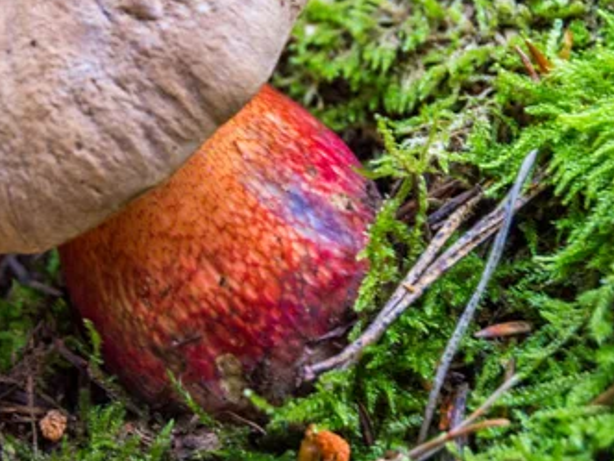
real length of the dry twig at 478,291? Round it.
2 inches

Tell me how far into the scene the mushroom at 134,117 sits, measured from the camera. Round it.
8 inches

